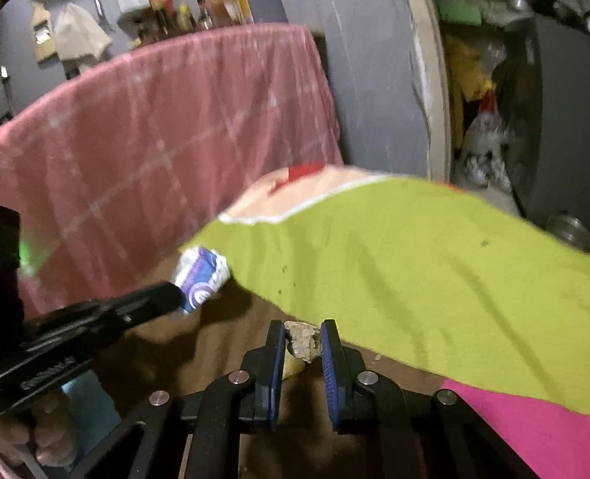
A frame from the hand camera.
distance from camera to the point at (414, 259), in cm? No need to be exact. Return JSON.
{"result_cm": 17}

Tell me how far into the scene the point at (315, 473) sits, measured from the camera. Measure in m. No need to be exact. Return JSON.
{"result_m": 0.08}

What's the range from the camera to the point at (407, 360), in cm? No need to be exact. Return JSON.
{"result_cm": 12}

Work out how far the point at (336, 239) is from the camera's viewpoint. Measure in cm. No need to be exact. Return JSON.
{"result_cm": 21}

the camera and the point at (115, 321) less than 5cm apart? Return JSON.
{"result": false}

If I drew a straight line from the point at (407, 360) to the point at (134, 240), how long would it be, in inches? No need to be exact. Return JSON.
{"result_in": 11}

